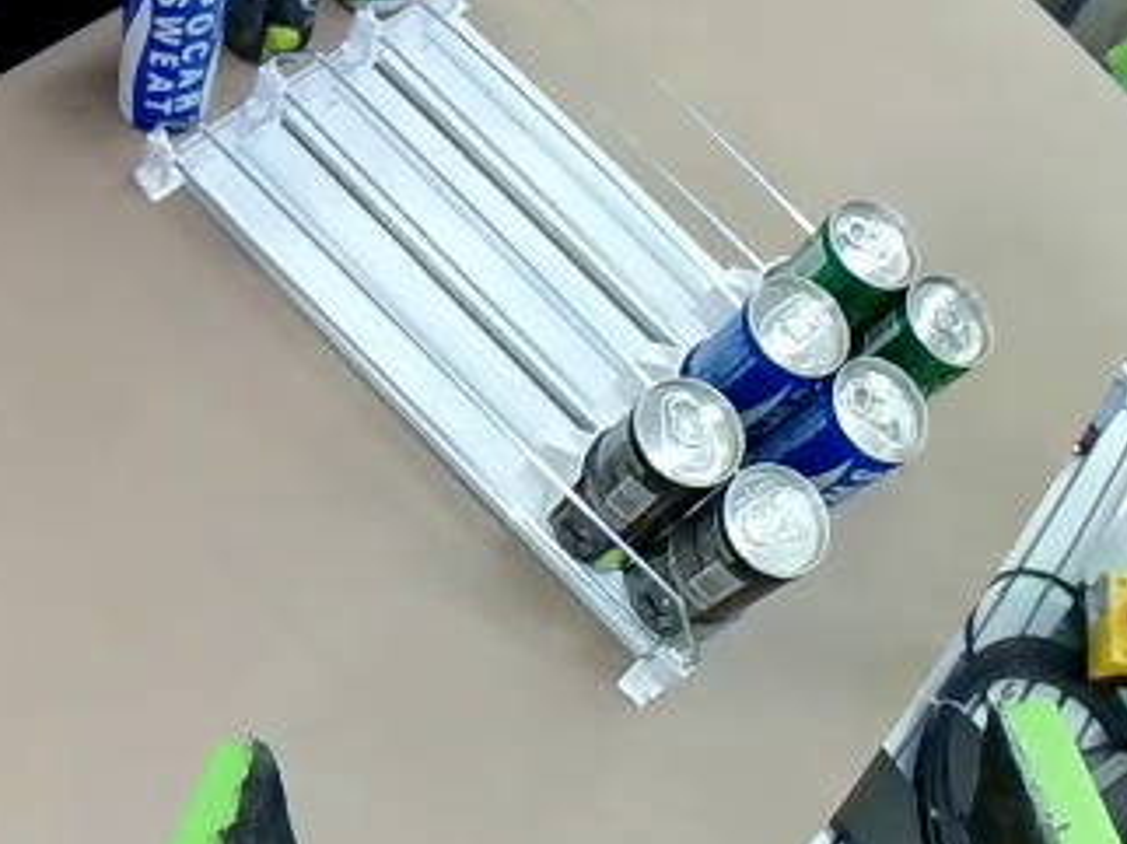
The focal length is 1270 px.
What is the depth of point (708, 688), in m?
0.637
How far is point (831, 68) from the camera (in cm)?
86.2
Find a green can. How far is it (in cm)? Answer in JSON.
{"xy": [932, 337], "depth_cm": 59.0}
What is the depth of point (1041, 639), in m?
0.894
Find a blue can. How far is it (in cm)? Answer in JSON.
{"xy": [862, 432], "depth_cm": 55.4}
